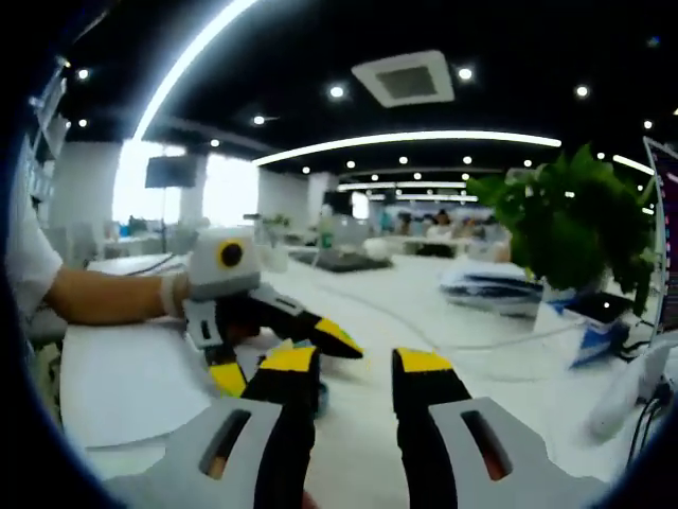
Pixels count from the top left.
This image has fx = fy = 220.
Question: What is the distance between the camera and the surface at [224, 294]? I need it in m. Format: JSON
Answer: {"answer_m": 0.182}

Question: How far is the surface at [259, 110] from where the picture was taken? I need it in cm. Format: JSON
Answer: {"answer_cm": 308.7}

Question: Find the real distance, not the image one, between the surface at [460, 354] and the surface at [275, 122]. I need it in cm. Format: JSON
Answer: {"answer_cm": 444.6}

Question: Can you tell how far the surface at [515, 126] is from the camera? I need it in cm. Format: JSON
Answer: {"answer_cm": 274.4}

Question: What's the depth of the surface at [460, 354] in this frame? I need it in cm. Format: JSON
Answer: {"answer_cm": 20.8}

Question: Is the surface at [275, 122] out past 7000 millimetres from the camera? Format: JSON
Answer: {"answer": false}

